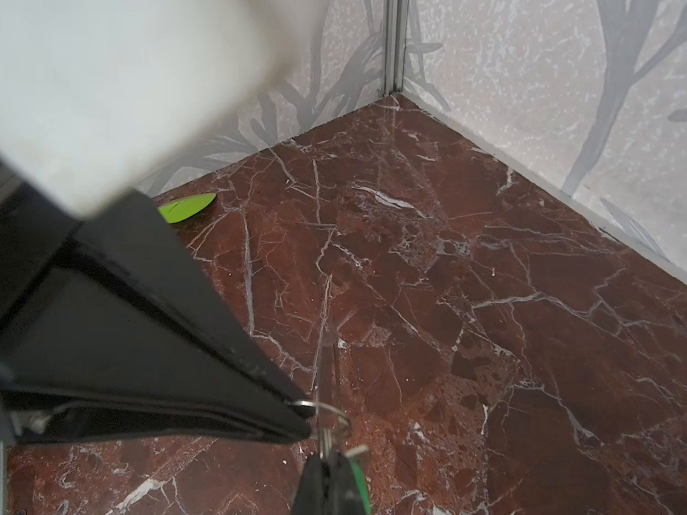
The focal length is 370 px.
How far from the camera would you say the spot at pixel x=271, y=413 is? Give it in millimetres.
approximately 100 mm

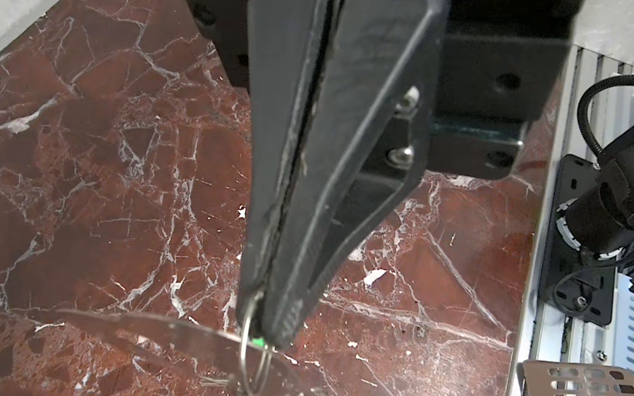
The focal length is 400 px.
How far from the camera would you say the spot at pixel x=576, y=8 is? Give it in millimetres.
approximately 107 mm

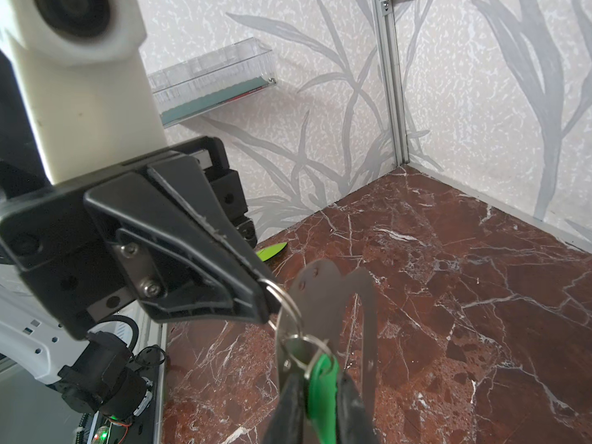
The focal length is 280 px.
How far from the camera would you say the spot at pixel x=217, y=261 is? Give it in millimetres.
approximately 95 mm

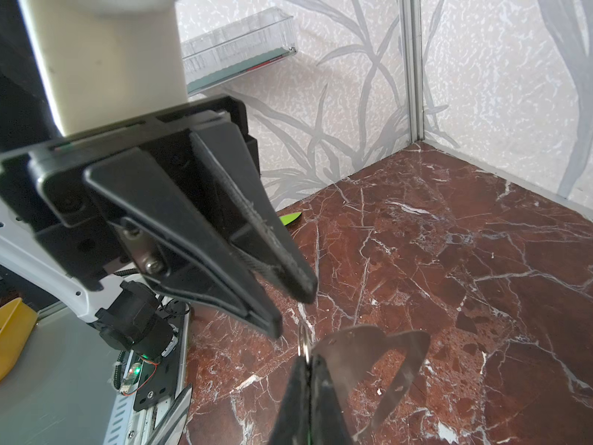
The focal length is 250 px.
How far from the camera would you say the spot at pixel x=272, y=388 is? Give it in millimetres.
approximately 373 mm

